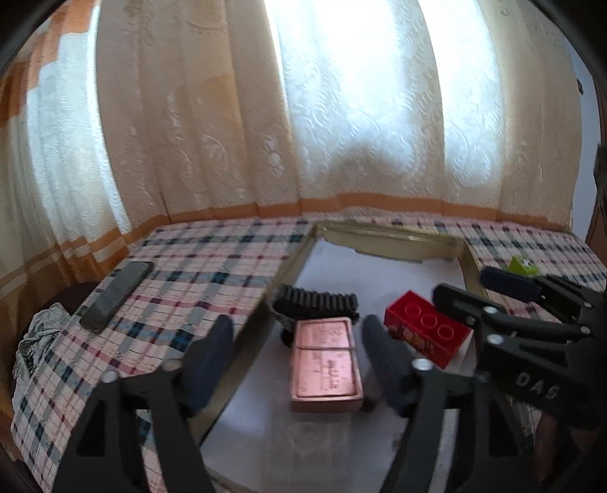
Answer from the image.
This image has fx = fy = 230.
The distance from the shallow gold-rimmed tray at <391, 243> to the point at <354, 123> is 231 millimetres.
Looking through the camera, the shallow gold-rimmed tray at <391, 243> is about 279 millimetres away.
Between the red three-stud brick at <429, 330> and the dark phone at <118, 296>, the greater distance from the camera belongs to the dark phone.
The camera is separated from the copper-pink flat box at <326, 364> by 132 millimetres.
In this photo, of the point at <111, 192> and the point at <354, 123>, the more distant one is the point at <111, 192>.
